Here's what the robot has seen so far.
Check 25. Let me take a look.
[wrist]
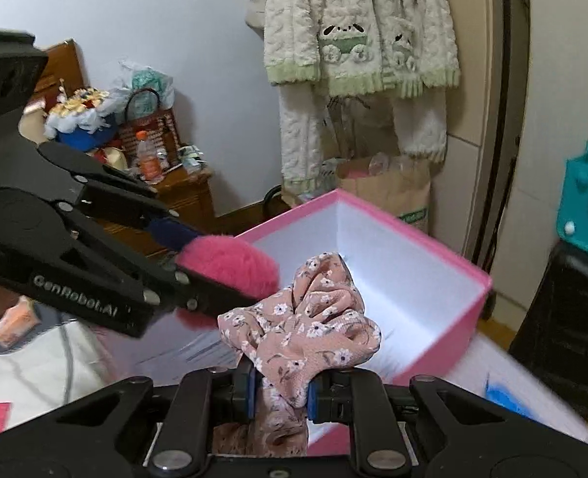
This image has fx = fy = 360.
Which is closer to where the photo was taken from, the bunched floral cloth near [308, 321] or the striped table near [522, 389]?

The bunched floral cloth.

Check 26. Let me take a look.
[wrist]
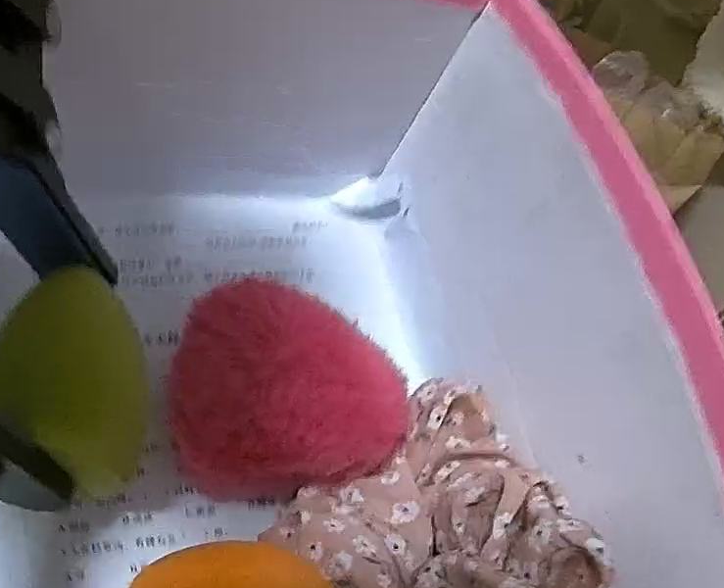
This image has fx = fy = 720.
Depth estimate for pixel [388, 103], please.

~233 mm.

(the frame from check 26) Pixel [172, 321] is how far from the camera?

~222 mm.

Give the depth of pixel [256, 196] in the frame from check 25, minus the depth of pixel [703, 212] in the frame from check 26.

627 mm.

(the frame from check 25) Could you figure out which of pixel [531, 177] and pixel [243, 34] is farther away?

Pixel [243, 34].

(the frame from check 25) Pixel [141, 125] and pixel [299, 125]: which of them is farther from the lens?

Pixel [141, 125].

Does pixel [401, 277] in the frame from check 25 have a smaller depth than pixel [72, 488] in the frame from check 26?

No.

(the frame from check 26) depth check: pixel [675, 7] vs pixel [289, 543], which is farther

Pixel [675, 7].

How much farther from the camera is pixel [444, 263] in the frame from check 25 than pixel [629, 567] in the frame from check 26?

164 mm.

